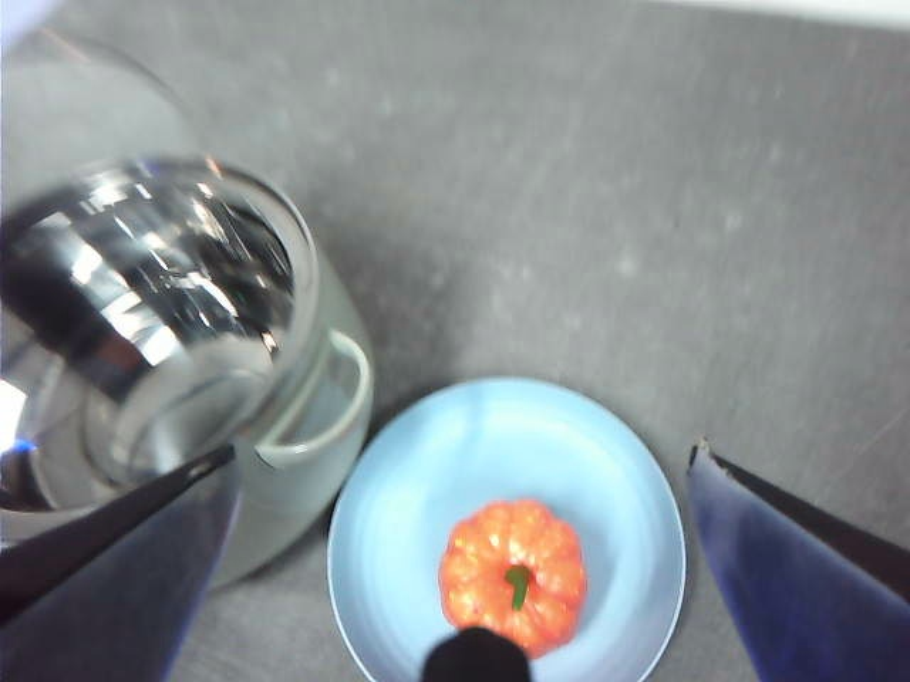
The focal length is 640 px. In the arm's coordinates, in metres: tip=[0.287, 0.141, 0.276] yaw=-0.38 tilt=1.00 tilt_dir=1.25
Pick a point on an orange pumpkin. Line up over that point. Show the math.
Orange pumpkin: pixel (514, 581)
Going straight down, the gripper lands at: (503, 673)
Offset right in the image ~ 0.008 m
Offset up in the image ~ 0.031 m
Image right, in the arm's axes = (cos(yaw), sin(yaw)) = (cos(-0.38), sin(-0.38)) = (0.929, -0.371)
Image up, in the arm's axes = (-sin(yaw), cos(yaw)) = (0.371, 0.929)
Move = offset right * image right + offset up * image up = 0.008 * (0.929, -0.371) + 0.031 * (0.371, 0.929) = (0.019, 0.026) m
Goal = tip + move = (0.287, 0.141) + (0.019, 0.026) = (0.306, 0.167) m
Length of the move = sqrt(0.019**2 + 0.026**2) = 0.032 m
Lined up before moving (within 0.02 m)? 0.032 >= 0.02, so no
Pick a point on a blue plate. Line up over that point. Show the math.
Blue plate: pixel (485, 441)
Going straight down, the gripper lands at: (503, 673)
Offset right in the image ~ -0.007 m
Offset up in the image ~ 0.133 m
Image right, in the arm's axes = (cos(yaw), sin(yaw)) = (cos(-0.38), sin(-0.38)) = (0.929, -0.371)
Image up, in the arm's axes = (-sin(yaw), cos(yaw)) = (0.371, 0.929)
Move = offset right * image right + offset up * image up = -0.007 * (0.929, -0.371) + 0.133 * (0.371, 0.929) = (0.043, 0.126) m
Goal = tip + move = (0.287, 0.141) + (0.043, 0.126) = (0.330, 0.267) m
Length of the move = sqrt(0.043**2 + 0.126**2) = 0.133 m
Lined up before moving (within 0.02 m)? 0.133 >= 0.02, so no
